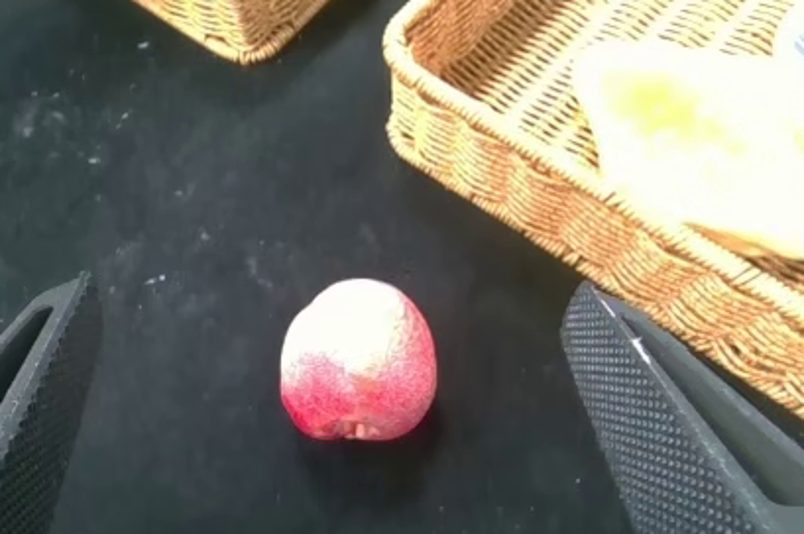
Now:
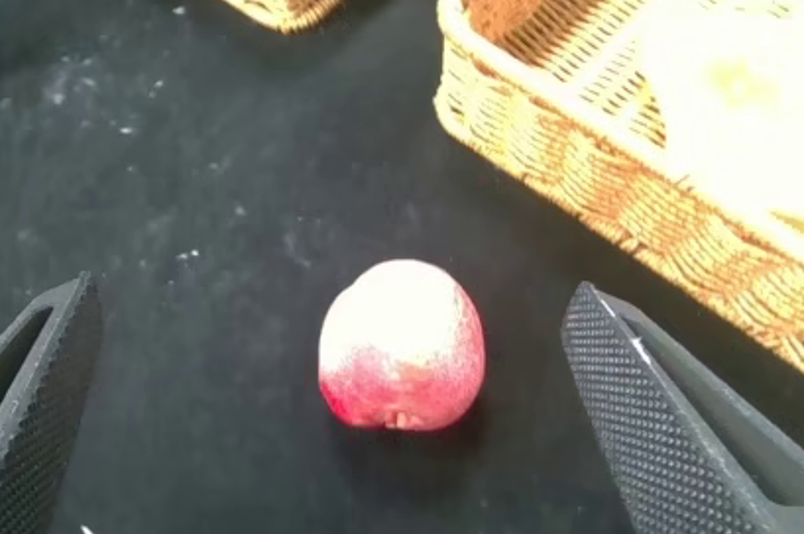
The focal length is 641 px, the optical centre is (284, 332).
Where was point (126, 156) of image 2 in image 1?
[94, 185]
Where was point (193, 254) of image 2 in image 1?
[161, 279]
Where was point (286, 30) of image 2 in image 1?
[245, 62]
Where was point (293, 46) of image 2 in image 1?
[252, 77]
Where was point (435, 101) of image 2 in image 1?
[388, 127]
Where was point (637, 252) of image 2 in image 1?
[579, 265]
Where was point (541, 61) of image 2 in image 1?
[485, 89]
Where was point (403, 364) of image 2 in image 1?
[357, 377]
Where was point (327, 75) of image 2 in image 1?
[285, 105]
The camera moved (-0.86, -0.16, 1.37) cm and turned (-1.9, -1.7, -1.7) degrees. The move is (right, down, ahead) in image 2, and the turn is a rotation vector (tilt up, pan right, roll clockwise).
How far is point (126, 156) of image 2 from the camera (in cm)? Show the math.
Match in image 1: (94, 185)
Lens distortion: small
Corrected for the turn = (94, 185) rotated by (1.9, 1.7, 1.7) degrees = (118, 158)
Disparity in x = 118 - 126 = -8 px, too small to triangulate
Depth ≈ 37.3 cm
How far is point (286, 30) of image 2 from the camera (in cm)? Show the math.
Match in image 1: (245, 62)
Lens distortion: small
Corrected for the turn = (245, 62) rotated by (1.9, 1.7, 1.7) degrees = (272, 36)
Disparity in x = 272 - 286 = -14 px
Pixels from centre = 272 - 284 = -12 px
Depth = (focal length * move right - pixels from centre * move ahead) / disparity = (641 * (-0.86) - (-12) * 1.37) / (-14) = (-551.26 - (-16.44)) / (-14) = -534.82 / (-14) = 38.2 cm
